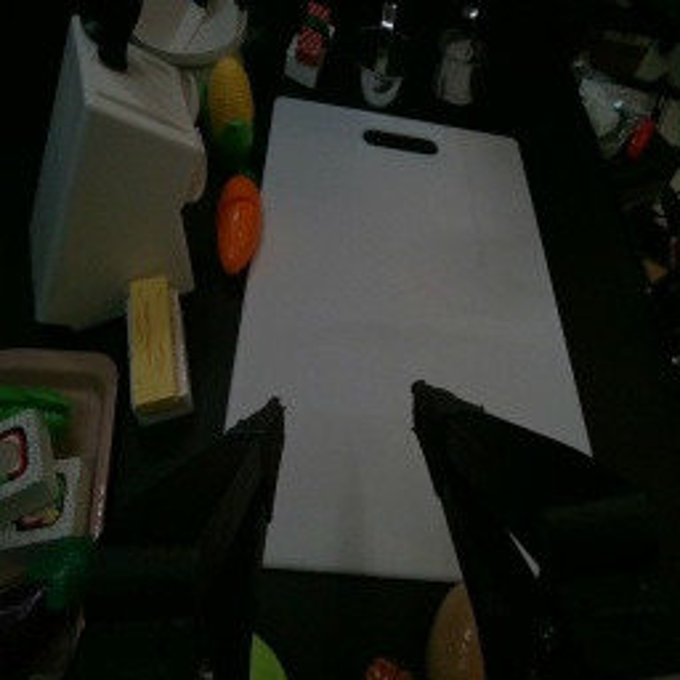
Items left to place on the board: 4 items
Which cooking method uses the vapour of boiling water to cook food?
Steaming

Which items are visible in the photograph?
Cutting board, knife block, toy corn, toy carrot, yellow-topped block, tray of items

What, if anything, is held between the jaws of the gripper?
Nothing

If I'm looking through this camera, how far away is the yellow bar at pixel <160, 346>? A rough figure will do. Don't use digits.
Two hundred ninety-four millimetres.

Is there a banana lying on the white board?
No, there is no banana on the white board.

what is distance between the yellow bar at pixel <160, 346> and the white block at pixel <120, 147>
A rough figure will do. Don't use digits.
One hundred two millimetres.

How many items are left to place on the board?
4 items

